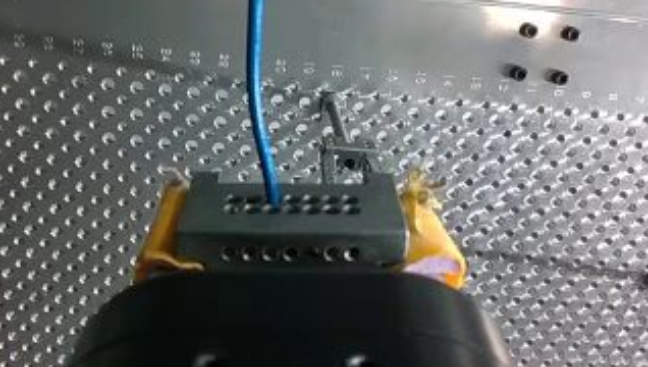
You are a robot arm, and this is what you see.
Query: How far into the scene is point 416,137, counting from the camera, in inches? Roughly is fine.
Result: Roughly 18in.
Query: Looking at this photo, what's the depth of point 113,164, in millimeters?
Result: Roughly 446mm.
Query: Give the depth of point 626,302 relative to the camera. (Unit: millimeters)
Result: Roughly 523mm.
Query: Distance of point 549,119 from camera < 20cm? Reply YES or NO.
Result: NO.
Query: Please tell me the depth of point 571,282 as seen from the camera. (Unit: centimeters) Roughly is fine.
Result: Roughly 51cm.
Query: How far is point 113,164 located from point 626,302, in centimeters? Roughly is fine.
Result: Roughly 43cm.
